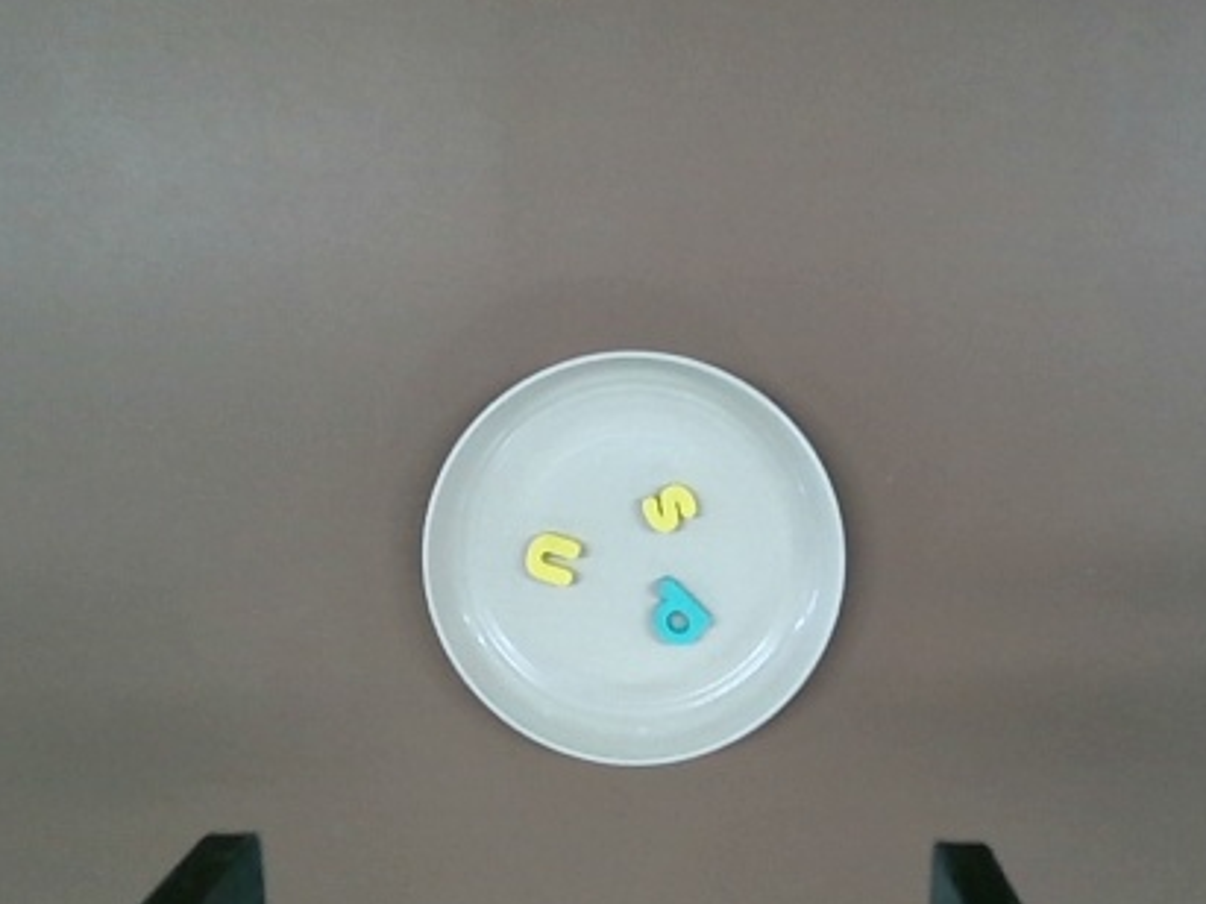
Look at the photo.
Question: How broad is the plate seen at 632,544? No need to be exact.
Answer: Looks like 20 centimetres.

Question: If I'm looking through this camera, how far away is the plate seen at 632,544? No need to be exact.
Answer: It's roughly 55 centimetres from the lens.

